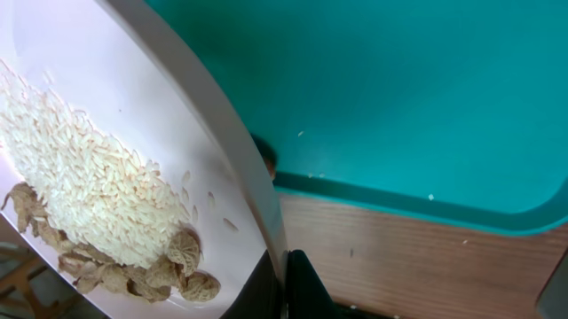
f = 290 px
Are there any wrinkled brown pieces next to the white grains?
Yes, a row of wrinkled brown pieces lies along the edge of the white grains.

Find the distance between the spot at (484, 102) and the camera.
Roughly 0.242 m from the viewpoint.

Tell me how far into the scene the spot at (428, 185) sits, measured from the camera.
About 0.284 m from the camera.

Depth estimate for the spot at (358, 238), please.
It's roughly 0.333 m from the lens.

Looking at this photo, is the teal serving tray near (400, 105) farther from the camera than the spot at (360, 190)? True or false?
False

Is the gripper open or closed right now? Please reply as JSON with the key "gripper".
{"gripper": "closed"}

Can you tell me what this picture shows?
A dark gripper holds the rim of a tilted white plate carrying rice-like white grains and wrinkled brown pieces, with a teal tray on a wooden surface beside it.

